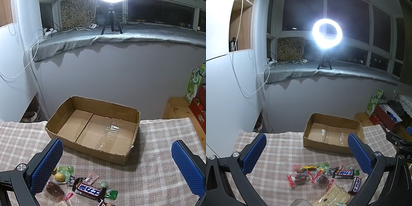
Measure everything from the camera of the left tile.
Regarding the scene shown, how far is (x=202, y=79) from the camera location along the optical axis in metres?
0.650

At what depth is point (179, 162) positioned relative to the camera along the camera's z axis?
8.5cm

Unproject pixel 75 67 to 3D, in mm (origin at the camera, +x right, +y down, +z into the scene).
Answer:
(-171, -211, 764)

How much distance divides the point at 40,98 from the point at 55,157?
93.3 centimetres

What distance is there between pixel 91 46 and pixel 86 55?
0.060 m

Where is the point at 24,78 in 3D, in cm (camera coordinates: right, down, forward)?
(-50.1, -14.8, 71.7)

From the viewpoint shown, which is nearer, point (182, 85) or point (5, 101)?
point (5, 101)

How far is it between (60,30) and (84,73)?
0.652 meters

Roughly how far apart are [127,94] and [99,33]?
44.0 cm

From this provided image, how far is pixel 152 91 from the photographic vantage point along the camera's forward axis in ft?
2.789

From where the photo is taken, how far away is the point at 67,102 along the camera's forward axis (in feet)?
1.505

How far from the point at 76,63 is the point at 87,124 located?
0.445 m

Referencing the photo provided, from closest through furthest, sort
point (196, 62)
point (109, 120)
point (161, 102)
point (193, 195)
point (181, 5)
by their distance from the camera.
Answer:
1. point (193, 195)
2. point (109, 120)
3. point (196, 62)
4. point (161, 102)
5. point (181, 5)

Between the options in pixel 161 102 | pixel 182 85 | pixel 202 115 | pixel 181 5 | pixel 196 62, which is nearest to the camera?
pixel 202 115

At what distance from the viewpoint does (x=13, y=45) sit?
56.8 centimetres

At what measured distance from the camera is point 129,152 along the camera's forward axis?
0.985ft

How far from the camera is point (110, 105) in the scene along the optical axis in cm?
42.8

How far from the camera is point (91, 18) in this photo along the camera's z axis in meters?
1.116

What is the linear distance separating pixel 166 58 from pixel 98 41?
0.415 m

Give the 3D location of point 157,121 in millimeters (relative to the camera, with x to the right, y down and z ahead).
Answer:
(186, 64, 422)

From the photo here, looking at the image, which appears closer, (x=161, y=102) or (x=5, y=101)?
(x=5, y=101)

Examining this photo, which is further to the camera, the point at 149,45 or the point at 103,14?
the point at 103,14

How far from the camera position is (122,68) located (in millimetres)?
754
